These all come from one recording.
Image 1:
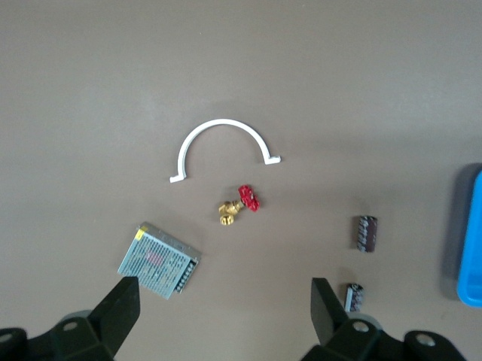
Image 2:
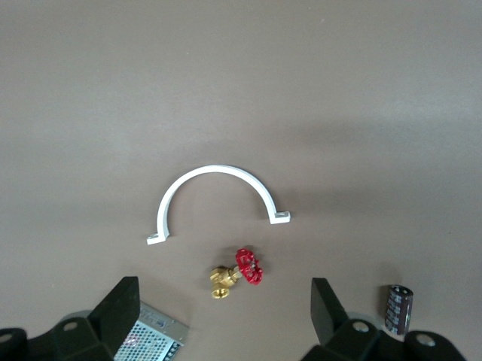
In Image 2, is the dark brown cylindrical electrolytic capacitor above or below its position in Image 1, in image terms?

below

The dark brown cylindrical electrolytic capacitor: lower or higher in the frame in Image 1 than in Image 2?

higher

